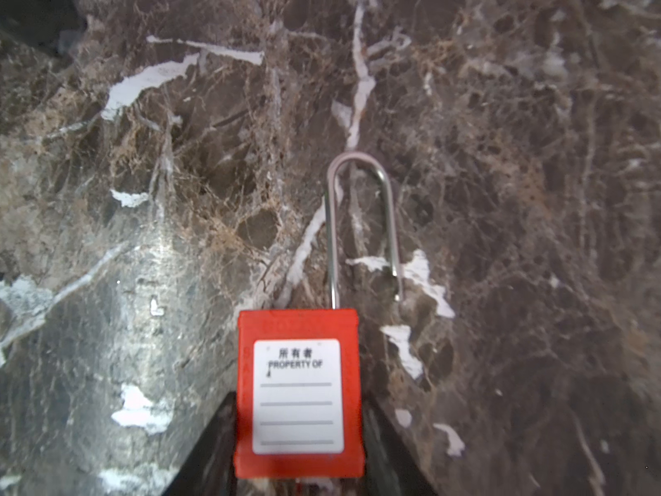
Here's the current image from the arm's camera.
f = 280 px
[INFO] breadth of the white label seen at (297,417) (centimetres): 3
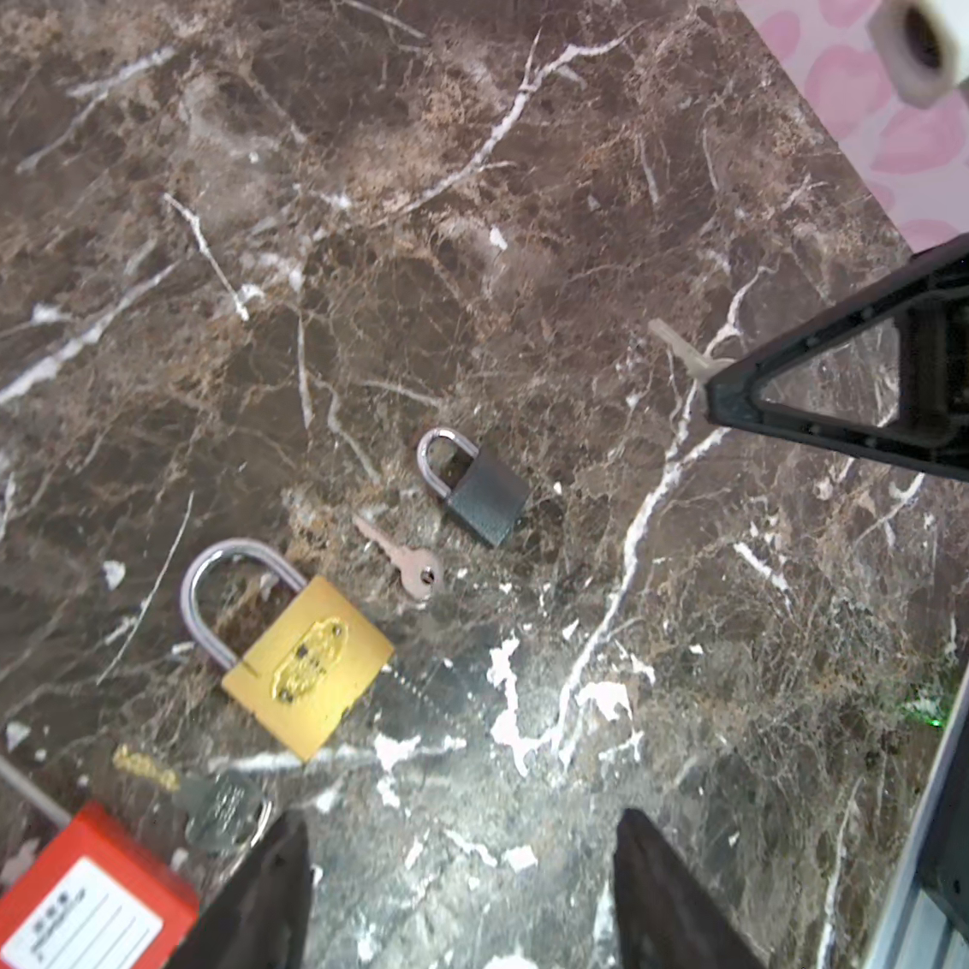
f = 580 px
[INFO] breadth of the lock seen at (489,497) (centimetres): 3
